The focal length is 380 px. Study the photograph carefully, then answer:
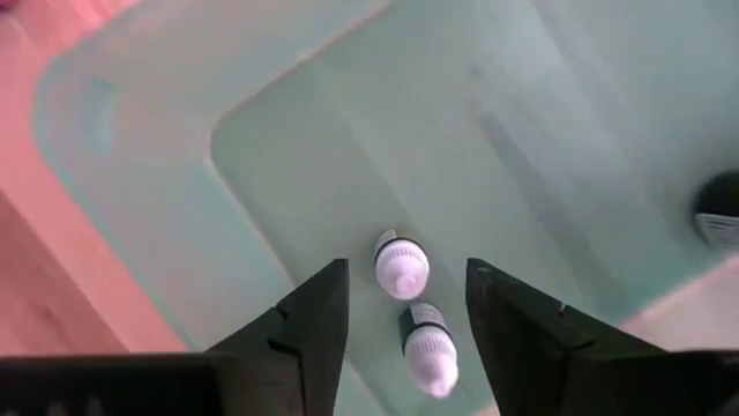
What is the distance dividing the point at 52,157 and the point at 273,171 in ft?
0.306

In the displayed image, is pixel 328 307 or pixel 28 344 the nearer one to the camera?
pixel 328 307

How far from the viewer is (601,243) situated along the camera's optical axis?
0.159 m

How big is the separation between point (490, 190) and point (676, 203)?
0.080m

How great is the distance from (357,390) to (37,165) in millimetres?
167

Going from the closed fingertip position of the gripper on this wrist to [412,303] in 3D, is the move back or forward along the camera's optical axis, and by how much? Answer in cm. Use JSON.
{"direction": "forward", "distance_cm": 5.2}

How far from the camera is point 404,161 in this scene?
15.6 cm

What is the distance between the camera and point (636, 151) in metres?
0.155

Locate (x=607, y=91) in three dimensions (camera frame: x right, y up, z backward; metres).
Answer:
(0.096, 0.048, -0.153)

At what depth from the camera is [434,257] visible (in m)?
0.159

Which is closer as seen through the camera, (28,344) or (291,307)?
(291,307)

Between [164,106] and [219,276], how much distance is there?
0.244ft

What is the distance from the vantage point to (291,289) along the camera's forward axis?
16.0 centimetres

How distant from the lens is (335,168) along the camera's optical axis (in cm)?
15.6

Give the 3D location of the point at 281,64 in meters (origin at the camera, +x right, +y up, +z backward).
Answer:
(-0.038, 0.059, -0.152)

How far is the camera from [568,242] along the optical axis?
15.9 centimetres

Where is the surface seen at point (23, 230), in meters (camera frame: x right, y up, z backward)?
(-0.150, -0.009, -0.158)

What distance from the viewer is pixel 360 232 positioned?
15.8 centimetres

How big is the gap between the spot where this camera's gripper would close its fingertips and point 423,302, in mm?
58

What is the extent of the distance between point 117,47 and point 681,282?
0.847 feet

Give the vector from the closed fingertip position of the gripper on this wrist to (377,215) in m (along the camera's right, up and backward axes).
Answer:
(-0.009, 0.016, -0.048)

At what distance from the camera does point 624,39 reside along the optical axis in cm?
15.1

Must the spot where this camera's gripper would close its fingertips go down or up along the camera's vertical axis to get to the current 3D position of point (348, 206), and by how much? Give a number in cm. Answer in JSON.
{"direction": "up", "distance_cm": 2.0}

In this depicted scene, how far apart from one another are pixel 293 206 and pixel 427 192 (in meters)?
0.057

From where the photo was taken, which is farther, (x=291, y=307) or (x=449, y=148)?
(x=449, y=148)
